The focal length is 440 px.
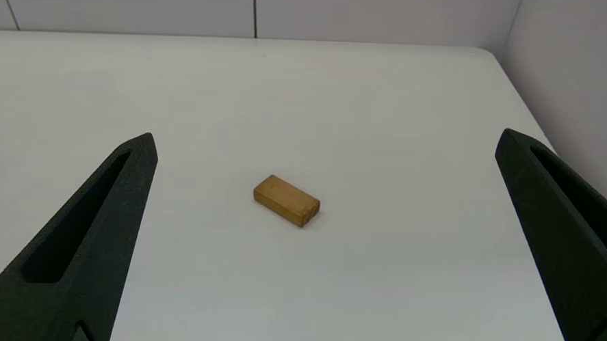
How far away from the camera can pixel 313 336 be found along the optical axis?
334mm

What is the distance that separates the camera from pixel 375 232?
41.7 cm

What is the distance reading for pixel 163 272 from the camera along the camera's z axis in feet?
1.219

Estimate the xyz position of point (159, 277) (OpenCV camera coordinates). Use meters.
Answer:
(-0.121, 0.090, 0.368)

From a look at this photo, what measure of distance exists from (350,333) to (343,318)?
0.012 m

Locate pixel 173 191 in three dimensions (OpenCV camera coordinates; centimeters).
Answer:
(-13.3, 2.1, 44.7)

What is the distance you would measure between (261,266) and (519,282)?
0.717 feet

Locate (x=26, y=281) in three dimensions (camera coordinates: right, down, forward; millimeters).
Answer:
(-48, 19, 75)

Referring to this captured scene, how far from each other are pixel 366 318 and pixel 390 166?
0.630 ft

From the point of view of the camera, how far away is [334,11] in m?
0.670

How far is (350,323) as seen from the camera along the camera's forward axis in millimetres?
345

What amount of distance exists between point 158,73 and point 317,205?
1.140 feet

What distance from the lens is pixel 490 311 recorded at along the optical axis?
358 millimetres

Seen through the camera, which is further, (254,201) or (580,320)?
(254,201)

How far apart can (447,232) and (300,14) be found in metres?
0.414

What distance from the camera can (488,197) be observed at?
459 mm

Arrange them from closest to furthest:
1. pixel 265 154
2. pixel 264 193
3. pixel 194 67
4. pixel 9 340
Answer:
1. pixel 9 340
2. pixel 264 193
3. pixel 265 154
4. pixel 194 67

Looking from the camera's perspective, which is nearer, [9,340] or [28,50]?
[9,340]

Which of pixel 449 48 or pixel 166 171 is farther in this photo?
pixel 449 48

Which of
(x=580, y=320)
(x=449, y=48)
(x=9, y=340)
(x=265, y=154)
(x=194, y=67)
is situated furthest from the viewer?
(x=449, y=48)

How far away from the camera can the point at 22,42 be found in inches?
27.23

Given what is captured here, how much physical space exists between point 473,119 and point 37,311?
0.569 metres

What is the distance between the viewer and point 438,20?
0.678m
